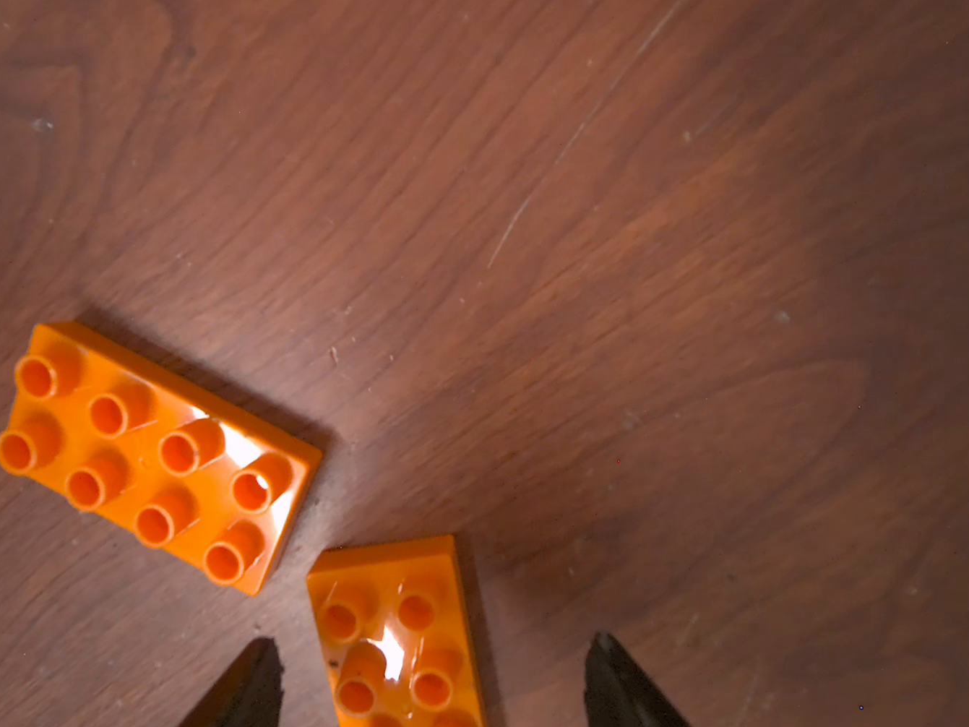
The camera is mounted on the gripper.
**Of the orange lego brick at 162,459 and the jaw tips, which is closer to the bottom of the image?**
the jaw tips

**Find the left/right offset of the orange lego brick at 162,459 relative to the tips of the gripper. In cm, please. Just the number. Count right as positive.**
-5.7

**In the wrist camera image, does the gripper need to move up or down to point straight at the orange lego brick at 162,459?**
up

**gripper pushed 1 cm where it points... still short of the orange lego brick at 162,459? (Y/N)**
Y

